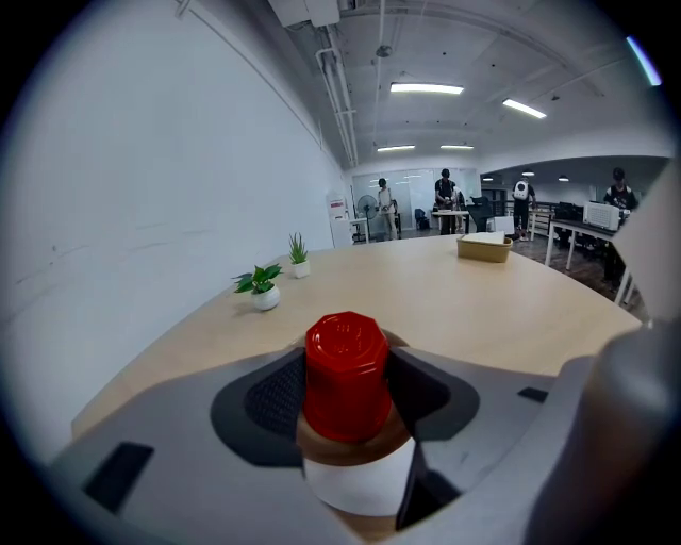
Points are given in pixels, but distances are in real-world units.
Q: Please give distance of pixel (x=470, y=192) from pixel (x=438, y=266).
A: 6.00 m.
Q: What is the depth value of pixel (x=470, y=192)?
A: 4.17 m.
Q: Can you tell how far pixel (x=438, y=266) is from the camera?
A: 0.40 m.
